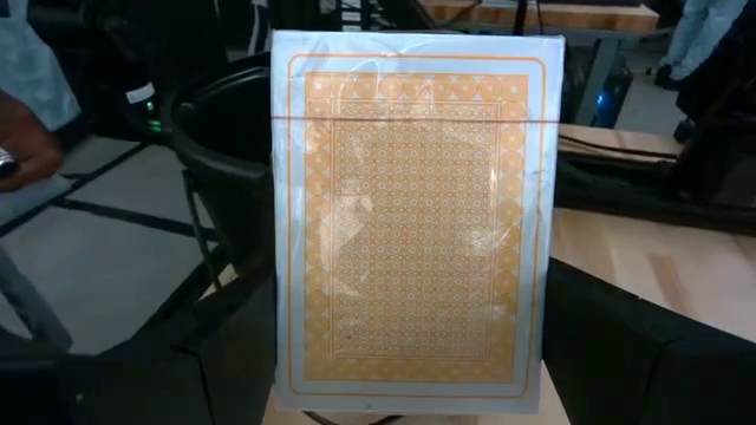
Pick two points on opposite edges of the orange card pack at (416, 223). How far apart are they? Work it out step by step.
True size ≈ 6.2 cm
Edge pixels: (275, 219), (550, 227)
Apparent size = √((550 − 275)² + (227 − 219)²) = 275 px
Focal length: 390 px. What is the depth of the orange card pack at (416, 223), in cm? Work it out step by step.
Distance from the camera = focal length × true size ÷ apparent size = 390 × 6.2 ÷ 275 = 8.8 cm
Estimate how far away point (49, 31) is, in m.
0.371
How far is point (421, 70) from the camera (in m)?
0.083
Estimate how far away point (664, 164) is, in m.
0.339
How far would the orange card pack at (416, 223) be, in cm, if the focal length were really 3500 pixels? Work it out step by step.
Distance from the camera = focal length × true size ÷ apparent size = 3500 × 6.2 ÷ 275 = 78.9 cm
